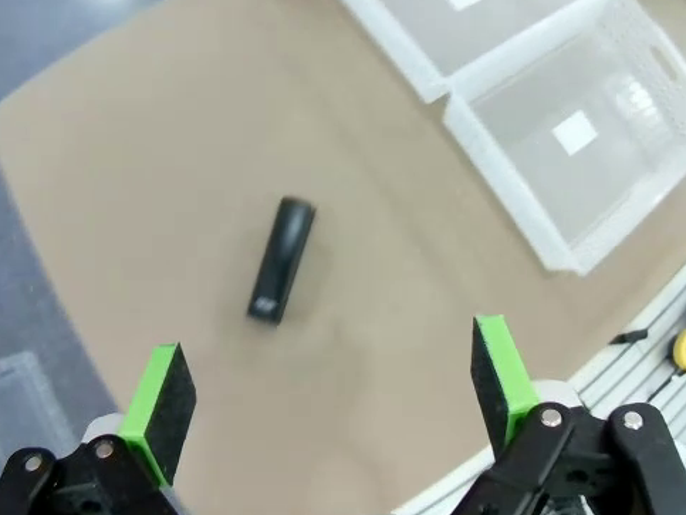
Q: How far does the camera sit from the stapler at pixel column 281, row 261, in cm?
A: 44.7
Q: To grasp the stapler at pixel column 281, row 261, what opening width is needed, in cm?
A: 3.3
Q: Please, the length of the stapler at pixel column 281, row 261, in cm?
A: 11.1
